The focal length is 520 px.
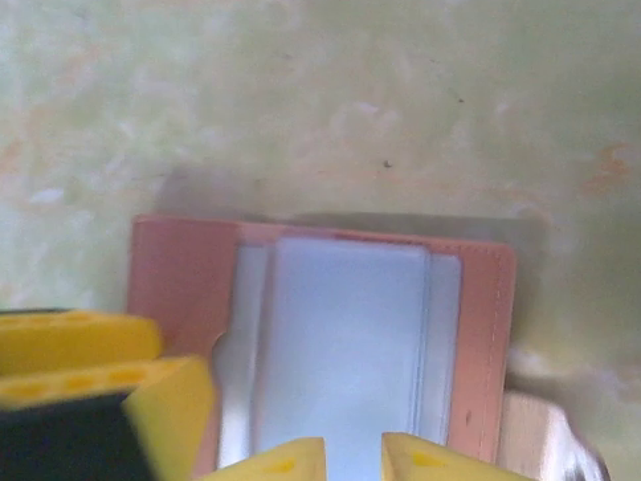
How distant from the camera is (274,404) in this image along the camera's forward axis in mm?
188

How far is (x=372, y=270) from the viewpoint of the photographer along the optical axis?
17.0 cm

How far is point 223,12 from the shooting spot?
0.209 meters

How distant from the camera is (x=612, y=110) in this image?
0.136m

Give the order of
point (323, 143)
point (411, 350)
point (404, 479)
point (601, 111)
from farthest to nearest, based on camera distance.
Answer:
point (323, 143) > point (411, 350) > point (601, 111) > point (404, 479)

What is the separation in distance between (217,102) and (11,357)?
119mm

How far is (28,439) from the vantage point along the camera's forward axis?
11.4 cm

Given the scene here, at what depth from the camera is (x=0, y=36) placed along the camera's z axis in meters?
0.292

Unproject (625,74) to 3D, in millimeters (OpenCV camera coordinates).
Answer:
(82, -44, 135)

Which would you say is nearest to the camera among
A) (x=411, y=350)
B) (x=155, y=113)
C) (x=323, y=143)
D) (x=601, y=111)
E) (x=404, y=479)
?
(x=404, y=479)

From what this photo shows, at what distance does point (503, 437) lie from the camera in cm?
14.7

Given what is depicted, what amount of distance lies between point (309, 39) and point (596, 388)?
147 millimetres

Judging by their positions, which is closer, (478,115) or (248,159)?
(478,115)

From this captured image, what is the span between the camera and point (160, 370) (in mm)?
150

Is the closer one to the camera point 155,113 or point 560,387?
point 560,387

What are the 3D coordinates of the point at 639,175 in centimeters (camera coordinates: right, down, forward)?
(8.4, -1.7, 13.2)

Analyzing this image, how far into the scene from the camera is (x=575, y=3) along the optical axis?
14.2cm

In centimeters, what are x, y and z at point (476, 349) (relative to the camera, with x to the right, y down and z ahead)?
(4.7, 3.3, 15.2)

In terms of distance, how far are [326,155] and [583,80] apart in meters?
0.083

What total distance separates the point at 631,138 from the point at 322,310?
0.107 metres

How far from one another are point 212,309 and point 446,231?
0.326 feet

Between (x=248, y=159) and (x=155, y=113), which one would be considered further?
(x=155, y=113)
